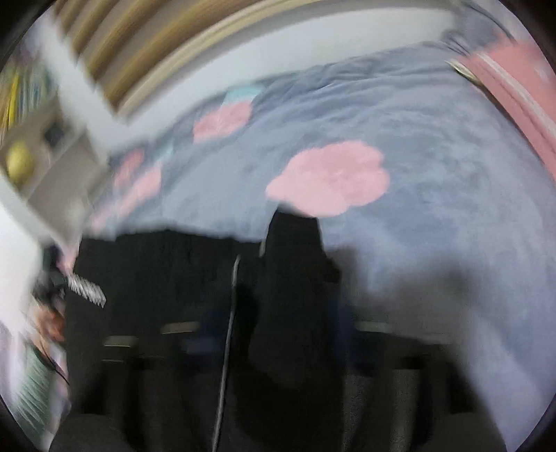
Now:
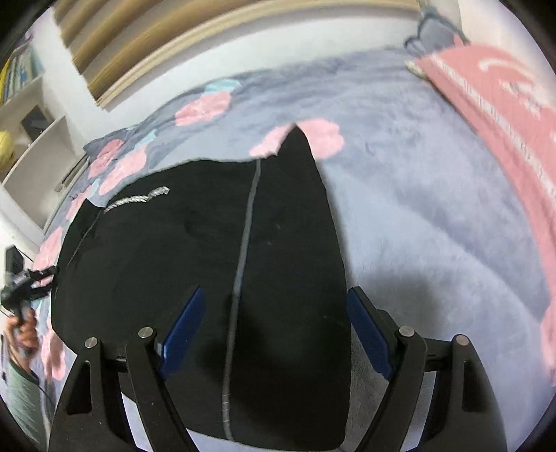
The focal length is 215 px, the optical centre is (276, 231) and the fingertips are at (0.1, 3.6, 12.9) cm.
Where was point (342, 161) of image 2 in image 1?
[386, 215]
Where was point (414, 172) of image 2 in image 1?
[479, 237]
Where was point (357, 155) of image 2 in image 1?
[406, 204]
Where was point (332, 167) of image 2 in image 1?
[373, 225]
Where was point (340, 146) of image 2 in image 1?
[383, 188]
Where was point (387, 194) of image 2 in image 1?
[442, 280]
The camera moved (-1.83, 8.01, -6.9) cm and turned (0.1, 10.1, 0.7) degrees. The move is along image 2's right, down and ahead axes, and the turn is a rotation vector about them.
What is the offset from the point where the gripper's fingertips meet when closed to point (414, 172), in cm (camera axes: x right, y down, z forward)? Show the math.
Same point in image 1: (479, 237)
Lens distortion: too large to triangulate
Depth ≈ 23.2 cm
Right of the camera ≈ 18.1 cm
Down from the camera ≈ -7.7 cm
Offset = (right, down, depth) - fingertips = (18.1, -7.7, 23.2) - (0.1, 3.6, 12.9) = (18.0, -11.3, 10.3) cm
Would the fingertips close on that exact spot? no
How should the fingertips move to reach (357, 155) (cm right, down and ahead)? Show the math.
Same point in image 1: (406, 204)
Lens distortion: too large to triangulate
Depth ≈ 27.9 cm
Right of the camera ≈ 11.6 cm
Down from the camera ≈ -10.9 cm
Offset = (right, down, depth) - fingertips = (11.6, -10.9, 27.9) - (0.1, 3.6, 12.9) = (11.5, -14.5, 15.0) cm
Would the fingertips close on that exact spot? no
